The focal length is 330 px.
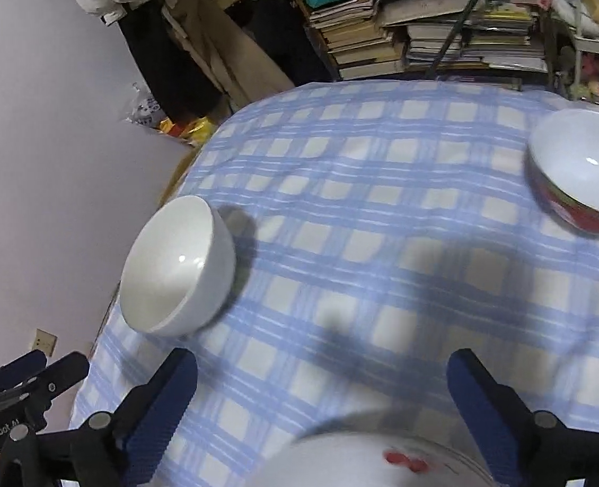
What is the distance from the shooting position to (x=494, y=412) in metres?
0.066

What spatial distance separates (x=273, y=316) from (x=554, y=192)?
0.231 meters

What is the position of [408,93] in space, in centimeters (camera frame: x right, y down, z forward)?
(12.0, -17.3, 32.9)

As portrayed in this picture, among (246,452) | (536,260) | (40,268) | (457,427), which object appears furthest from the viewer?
(40,268)

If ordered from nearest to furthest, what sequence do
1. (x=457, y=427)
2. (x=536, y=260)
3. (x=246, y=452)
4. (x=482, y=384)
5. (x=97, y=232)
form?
(x=482, y=384), (x=457, y=427), (x=536, y=260), (x=246, y=452), (x=97, y=232)

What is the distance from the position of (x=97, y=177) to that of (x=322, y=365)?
1.099m

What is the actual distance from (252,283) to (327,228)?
84mm

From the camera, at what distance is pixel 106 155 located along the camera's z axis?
985 millimetres

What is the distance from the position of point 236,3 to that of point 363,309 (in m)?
0.987

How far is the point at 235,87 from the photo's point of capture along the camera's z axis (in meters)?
0.998

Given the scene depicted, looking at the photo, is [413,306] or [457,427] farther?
[413,306]

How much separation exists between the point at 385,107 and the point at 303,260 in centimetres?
19.3

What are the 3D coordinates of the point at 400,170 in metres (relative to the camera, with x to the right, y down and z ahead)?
(0.091, -0.067, 0.282)

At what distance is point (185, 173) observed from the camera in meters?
0.513

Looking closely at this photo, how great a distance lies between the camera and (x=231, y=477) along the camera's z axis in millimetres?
217

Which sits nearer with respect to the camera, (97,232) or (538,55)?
(538,55)

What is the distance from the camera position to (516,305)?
0.180 metres

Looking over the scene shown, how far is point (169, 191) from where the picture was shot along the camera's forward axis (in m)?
1.223

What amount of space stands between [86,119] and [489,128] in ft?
3.801

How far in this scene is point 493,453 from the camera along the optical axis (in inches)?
2.43

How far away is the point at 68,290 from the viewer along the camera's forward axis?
0.955 metres

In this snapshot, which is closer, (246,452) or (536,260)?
(536,260)

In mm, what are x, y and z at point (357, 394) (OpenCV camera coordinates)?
(38, 103, 203)
